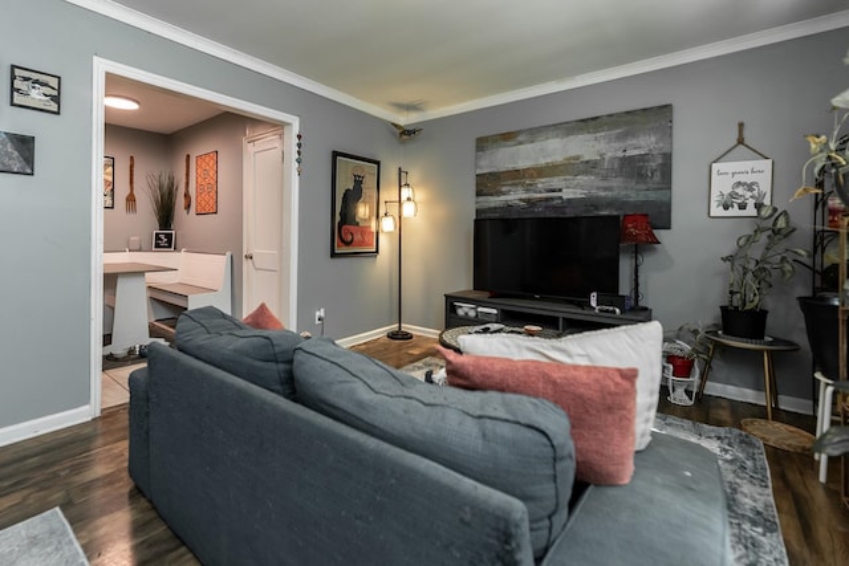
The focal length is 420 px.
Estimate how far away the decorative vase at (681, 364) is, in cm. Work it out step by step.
Edges: (665, 361), (694, 361)
Real size ≈ 19.7 cm
Size in the image = 694 − 665 = 29 px
Depth = focal length × real size ÷ size in the image = 420 × 19.7 ÷ 29 = 285.3 cm
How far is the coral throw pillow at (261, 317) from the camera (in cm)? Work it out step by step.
Edges: (260, 303), (284, 329)
Real size ≈ 14.9 cm
Size in the image = √((284 − 260)² + (329 − 303)²) = 35 px
Depth = focal length × real size ÷ size in the image = 420 × 14.9 ÷ 35 = 178.8 cm
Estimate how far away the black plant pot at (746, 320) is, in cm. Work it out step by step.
Edges: (720, 320), (766, 324)
Real size ≈ 28.7 cm
Size in the image = √((766 − 720)² + (324 − 320)²) = 46 px
Depth = focal length × real size ÷ size in the image = 420 × 28.7 ÷ 46 = 262.0 cm
